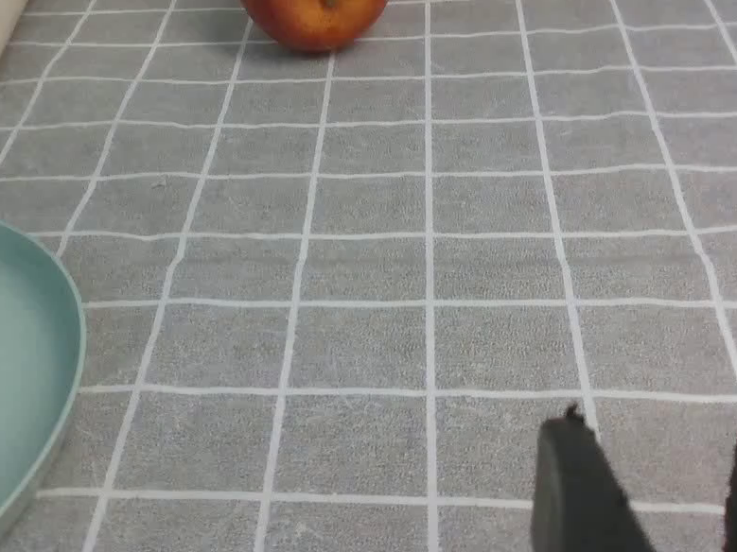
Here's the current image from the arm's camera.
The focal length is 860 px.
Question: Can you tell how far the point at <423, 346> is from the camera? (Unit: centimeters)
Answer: Roughly 29.8 centimeters.

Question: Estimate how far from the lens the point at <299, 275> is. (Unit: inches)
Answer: Looks like 12.8 inches.

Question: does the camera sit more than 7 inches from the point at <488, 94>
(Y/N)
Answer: Y

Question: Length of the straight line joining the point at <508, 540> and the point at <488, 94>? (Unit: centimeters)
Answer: The distance is about 23.5 centimeters.

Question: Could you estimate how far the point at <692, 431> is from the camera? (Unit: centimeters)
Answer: Estimated at 26.8 centimeters.

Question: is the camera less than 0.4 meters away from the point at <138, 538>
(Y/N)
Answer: Y

